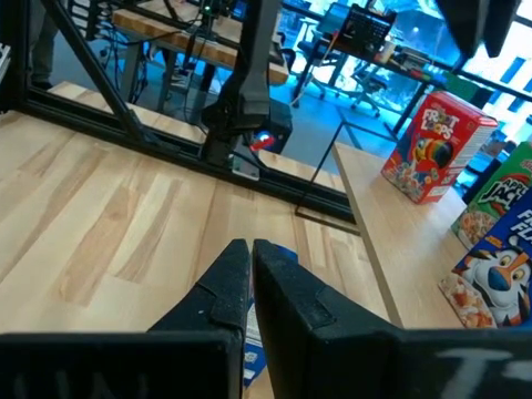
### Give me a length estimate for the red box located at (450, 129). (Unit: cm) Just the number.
12.6

